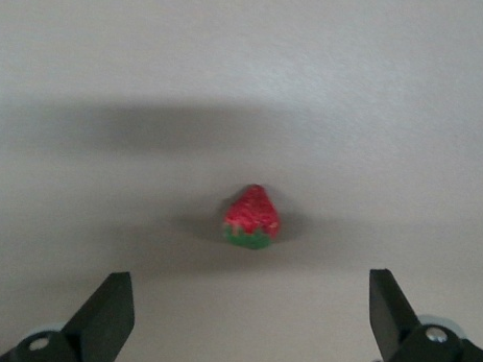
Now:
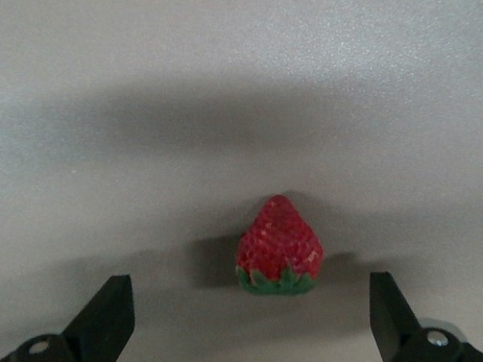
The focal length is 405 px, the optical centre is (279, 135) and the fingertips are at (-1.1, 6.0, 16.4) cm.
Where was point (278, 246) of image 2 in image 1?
[254, 214]
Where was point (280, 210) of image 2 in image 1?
[257, 193]
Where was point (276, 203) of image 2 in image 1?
[256, 189]
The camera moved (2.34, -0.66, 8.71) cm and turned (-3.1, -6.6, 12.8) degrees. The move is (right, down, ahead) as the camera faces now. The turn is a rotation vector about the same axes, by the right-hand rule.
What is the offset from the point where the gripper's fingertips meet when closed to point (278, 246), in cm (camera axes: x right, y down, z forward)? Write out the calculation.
In image 1: (254, 214)
Lens distortion: small
With the camera's turn undone = (254, 214) rotated by (3.1, 6.6, -12.8) degrees = (316, 190)
Disparity in y = 190 − 246 = -56 px
Pixels from centre = 190 − 135 = 55 px
Depth = (focal length × move down − pixels from centre × move ahead) ÷ disparity = (405 × (-0.66) − 55 × 8.71) ÷ (-56) = (-267.3 − 479.05) ÷ (-56) = -746.35 ÷ (-56) = 13.3 cm
Right of the camera = (x − centre x) × depth ÷ focal length = (278 − 279) × 13.3 ÷ 405 = 0.0 cm
Down from the camera = (y − centre y) × depth ÷ focal length = (246 − 135) × 13.3 ÷ 405 = 3.6 cm
From the fingertips = (right, down, depth) − fingertips = (0.0, 3.6, 13.3) − (-1.1, 6.0, 16.4) = (1.1, -2.4, -3.1) cm
Would the fingertips close on that exact spot? no
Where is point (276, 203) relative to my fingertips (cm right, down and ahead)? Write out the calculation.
In image 1: (256, 189)
Lens distortion: small
With the camera's turn undone = (256, 189) rotated by (3.1, 6.6, -12.8) degrees = (312, 166)
Disparity in y = 166 − 203 = -37 px
Pixels from centre = 166 − 135 = 31 px
Depth = (focal length × move down − pixels from centre × move ahead) ÷ disparity = (405 × (-0.66) − 31 × 8.71) ÷ (-37) = (-267.3 − 270.01) ÷ (-37) = -537.31 ÷ (-37) = 14.5 cm
Right of the camera = (x − centre x) × depth ÷ focal length = (276 − 279) × 14.5 ÷ 405 = -0.1 cm
Down from the camera = (y − centre y) × depth ÷ focal length = (203 − 135) × 14.5 ÷ 405 = 2.4 cm
From the fingertips = (right, down, depth) − fingertips = (-0.1, 2.4, 14.5) − (-1.1, 6.0, 16.4) = (1.0, -3.6, -1.9) cm
Would the fingertips close on that exact spot? no
